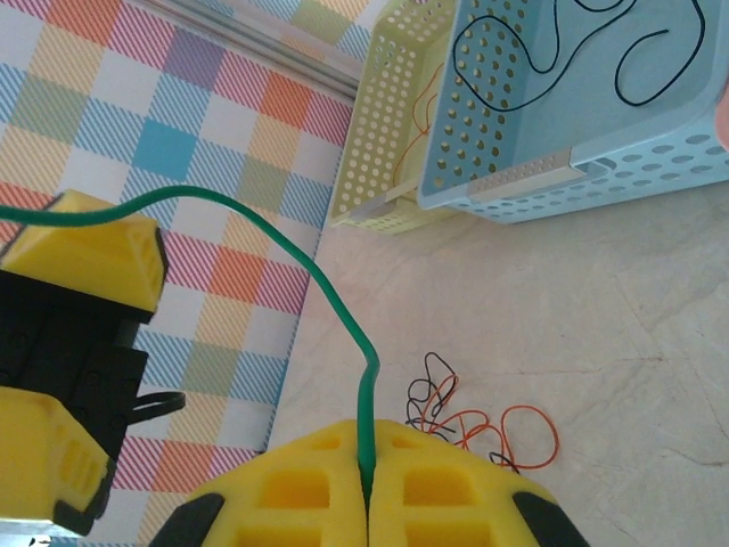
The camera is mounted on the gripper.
**Question:** how much behind the point at 546,211 is the point at 400,242
**Answer:** ~221 millimeters

**Question:** how much behind the point at 377,474 is the point at 93,354
**Answer:** ~122 millimeters

**Question:** how much behind the point at 21,320 is the point at 562,106
**Answer:** ~168 millimeters

